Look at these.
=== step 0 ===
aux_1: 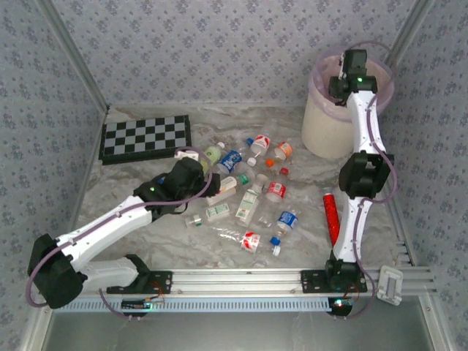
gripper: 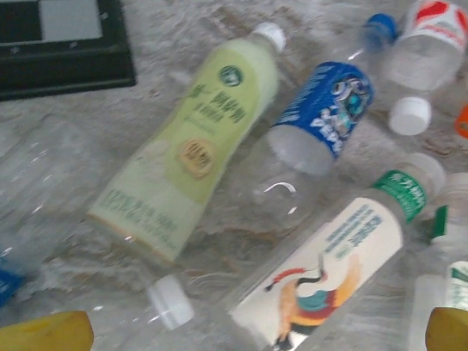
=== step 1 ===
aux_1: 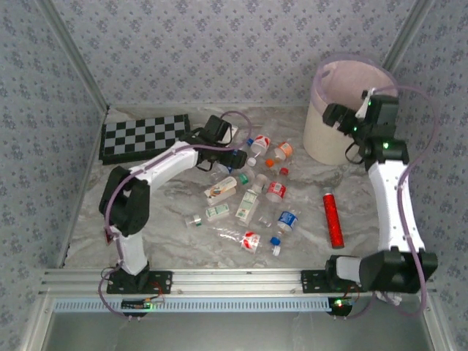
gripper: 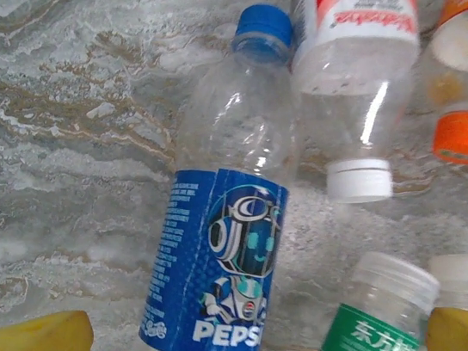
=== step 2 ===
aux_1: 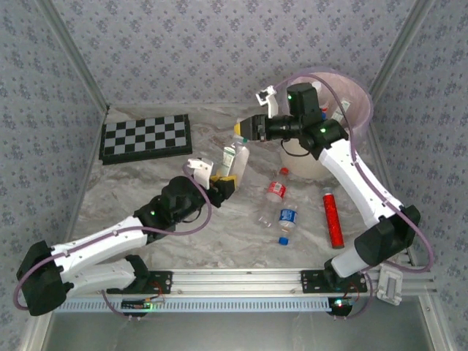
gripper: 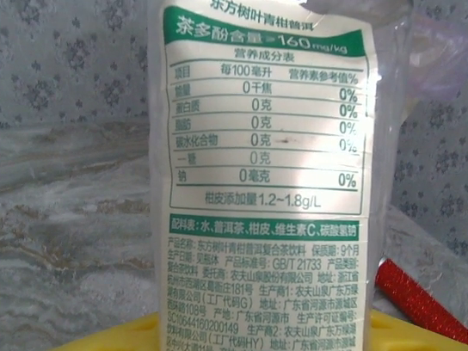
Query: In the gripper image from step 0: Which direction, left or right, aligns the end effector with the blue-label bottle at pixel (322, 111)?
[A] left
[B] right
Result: B
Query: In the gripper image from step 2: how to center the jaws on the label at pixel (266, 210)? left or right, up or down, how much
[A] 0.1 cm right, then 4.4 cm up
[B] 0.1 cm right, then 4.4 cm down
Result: A
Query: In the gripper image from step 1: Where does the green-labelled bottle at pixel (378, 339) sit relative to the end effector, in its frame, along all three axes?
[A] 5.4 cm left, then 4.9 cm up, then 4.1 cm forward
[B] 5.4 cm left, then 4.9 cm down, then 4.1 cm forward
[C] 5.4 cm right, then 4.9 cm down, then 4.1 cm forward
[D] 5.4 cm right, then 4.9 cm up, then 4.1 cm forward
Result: C
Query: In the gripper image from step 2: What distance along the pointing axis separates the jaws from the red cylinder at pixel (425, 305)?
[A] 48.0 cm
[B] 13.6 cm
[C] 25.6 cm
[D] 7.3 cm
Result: C
